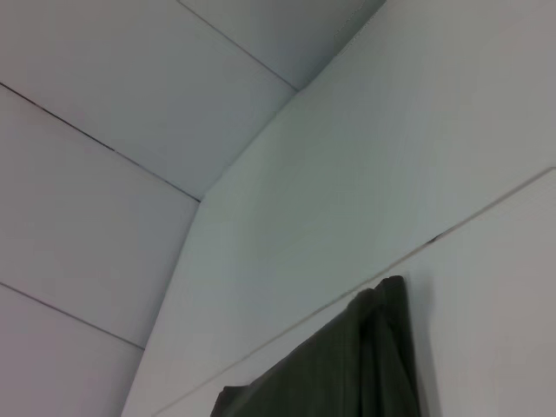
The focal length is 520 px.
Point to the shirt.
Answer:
[347,366]

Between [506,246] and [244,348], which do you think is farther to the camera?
[244,348]

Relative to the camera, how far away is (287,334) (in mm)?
555

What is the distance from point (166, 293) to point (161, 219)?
0.569 ft

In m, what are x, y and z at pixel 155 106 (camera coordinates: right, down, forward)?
(-0.258, -0.212, 1.074)

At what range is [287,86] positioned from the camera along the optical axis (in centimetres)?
103.0

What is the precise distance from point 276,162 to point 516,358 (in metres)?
0.656

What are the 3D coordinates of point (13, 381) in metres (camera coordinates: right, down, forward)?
(-0.445, 0.283, 0.876)

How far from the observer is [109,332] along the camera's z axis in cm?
100.4

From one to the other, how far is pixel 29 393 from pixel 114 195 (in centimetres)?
41.8

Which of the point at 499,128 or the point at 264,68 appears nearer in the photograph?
the point at 499,128

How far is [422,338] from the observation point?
379 mm

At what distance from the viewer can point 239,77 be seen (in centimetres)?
102.0

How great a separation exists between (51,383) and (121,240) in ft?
1.007

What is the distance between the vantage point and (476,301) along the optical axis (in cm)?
35.5

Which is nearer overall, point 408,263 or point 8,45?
point 408,263

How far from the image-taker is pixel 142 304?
1.069 meters

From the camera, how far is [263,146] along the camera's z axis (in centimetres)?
104.8
